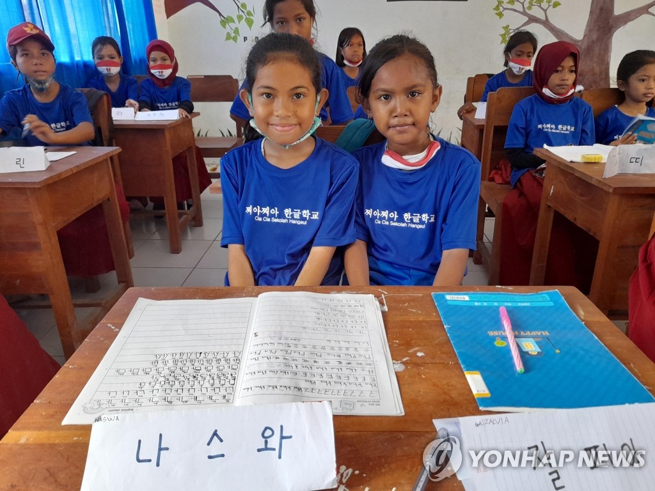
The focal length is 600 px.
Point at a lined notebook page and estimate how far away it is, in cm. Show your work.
Position in the image: (168, 358)
Endpoints: (63, 419), (253, 314)
Apparent size = √((253 - 63)² + (419 - 314)²) = 217 px
True size ≈ 24.5 cm
Distance from the camera = focal length · true size / apparent size = 600 · 24.5 / 217 = 67.7 cm
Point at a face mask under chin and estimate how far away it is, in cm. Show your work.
Position in the image: (298, 140)
Endpoints: (250, 124), (320, 125)
Apparent size = √((320 - 250)² + (125 - 124)²) = 70 px
True size ≈ 13.1 cm
Distance from the camera = focal length · true size / apparent size = 600 · 13.1 / 70 = 112.3 cm
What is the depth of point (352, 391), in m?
0.632
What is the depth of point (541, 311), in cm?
75.1
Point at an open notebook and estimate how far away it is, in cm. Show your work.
Position in the image: (245, 357)
Endpoints: (93, 373), (387, 346)
Apparent size = √((387 - 93)² + (373 - 346)²) = 295 px
True size ≈ 33.1 cm
Distance from the camera = focal length · true size / apparent size = 600 · 33.1 / 295 = 67.3 cm
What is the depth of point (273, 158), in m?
1.142
